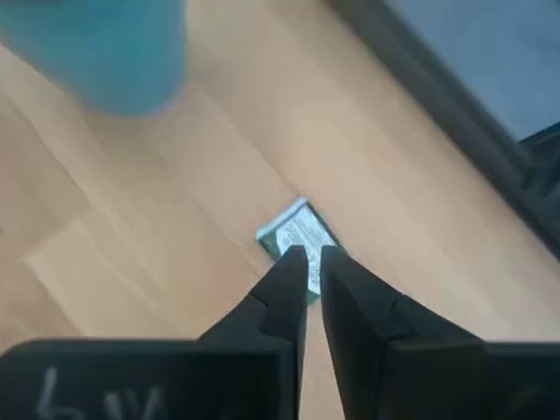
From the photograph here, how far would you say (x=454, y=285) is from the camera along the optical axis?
0.233 m

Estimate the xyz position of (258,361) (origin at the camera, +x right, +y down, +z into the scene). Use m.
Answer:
(-0.002, 0.014, 0.035)

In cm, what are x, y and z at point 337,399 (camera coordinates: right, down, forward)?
(3.2, 10.7, 21.3)

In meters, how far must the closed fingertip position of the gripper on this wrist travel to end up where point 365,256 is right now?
0.128

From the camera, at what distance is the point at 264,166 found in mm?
231

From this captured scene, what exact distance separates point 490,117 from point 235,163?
0.538ft

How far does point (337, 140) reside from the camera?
0.786 ft

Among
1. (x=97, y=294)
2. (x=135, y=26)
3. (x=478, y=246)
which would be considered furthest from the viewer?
(x=478, y=246)

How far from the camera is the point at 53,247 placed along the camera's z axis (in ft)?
0.682

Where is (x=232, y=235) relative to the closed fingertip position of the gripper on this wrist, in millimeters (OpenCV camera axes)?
(-36, -4, 112)

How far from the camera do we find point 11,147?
214 mm

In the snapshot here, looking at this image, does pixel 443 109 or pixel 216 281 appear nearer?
pixel 216 281

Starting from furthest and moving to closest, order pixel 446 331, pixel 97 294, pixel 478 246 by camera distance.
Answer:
1. pixel 478 246
2. pixel 97 294
3. pixel 446 331

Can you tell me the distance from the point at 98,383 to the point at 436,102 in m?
0.253

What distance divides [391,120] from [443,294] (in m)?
0.114

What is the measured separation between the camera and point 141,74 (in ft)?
0.587

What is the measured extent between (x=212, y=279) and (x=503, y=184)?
19.2 cm

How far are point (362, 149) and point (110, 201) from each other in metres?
0.155

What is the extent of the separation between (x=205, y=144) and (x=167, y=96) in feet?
0.116

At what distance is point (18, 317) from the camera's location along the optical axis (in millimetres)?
200

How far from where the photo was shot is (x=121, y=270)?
0.690 feet

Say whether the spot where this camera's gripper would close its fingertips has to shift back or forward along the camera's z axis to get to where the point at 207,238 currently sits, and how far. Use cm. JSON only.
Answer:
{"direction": "forward", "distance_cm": 11.0}

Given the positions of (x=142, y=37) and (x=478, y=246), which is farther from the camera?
(x=478, y=246)

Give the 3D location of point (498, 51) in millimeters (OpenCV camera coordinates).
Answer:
(153, -111, 266)

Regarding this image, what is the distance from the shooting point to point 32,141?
0.708 feet

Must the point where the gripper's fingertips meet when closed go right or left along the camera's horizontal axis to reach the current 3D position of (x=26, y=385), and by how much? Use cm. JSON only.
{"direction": "left", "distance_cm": 3.2}

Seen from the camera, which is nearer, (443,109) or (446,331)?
(446,331)
